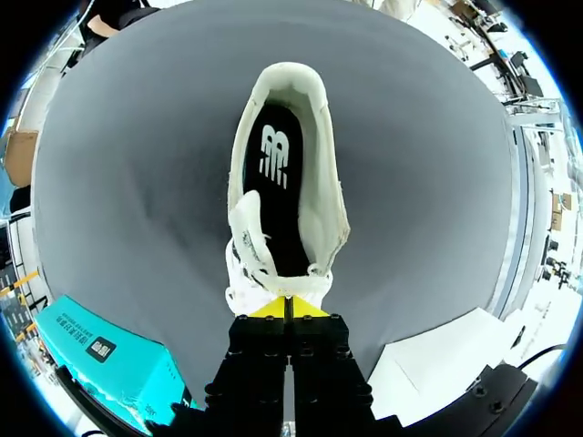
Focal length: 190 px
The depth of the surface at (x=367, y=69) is 19.8 centimetres.
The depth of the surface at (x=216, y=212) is 21.3 centimetres.
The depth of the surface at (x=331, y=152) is 12.2 centimetres.
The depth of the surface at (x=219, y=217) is 21.4 centimetres.
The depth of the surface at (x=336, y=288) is 24.1 centimetres.
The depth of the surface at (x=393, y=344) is 26.8 centimetres.
